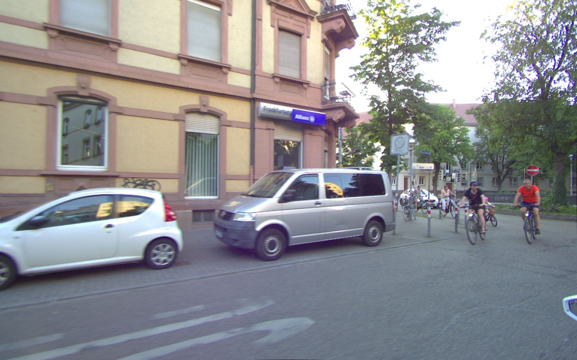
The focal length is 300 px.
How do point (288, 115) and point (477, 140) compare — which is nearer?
point (288, 115)

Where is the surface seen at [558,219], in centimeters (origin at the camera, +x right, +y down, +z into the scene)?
(1244, 165, 1373)

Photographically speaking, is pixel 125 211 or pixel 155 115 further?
pixel 155 115

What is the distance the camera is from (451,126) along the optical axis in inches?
2068

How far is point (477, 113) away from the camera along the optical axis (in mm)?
19481

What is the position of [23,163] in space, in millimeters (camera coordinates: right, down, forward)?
(-6952, -456, 7697)

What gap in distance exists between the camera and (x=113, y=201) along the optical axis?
514cm

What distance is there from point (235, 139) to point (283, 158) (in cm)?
644

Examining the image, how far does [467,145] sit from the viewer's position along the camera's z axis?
56.9m

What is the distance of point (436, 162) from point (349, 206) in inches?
1959

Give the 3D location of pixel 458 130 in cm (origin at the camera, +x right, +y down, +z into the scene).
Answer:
(2642, -785, 4655)

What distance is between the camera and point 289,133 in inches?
471

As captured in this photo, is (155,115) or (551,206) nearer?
(155,115)

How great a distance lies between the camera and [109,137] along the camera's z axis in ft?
28.5

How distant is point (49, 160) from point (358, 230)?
331 inches

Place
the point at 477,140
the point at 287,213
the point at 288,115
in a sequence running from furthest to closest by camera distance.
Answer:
the point at 477,140, the point at 288,115, the point at 287,213

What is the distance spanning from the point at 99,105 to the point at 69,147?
3.36 metres

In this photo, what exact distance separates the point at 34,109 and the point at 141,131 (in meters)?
2.54

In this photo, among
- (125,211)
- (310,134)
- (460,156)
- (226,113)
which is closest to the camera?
(125,211)

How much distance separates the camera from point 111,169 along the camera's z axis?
8.69m

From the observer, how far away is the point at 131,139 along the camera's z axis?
8986mm

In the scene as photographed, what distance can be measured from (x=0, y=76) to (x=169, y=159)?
442 centimetres

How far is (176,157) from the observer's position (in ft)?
31.7
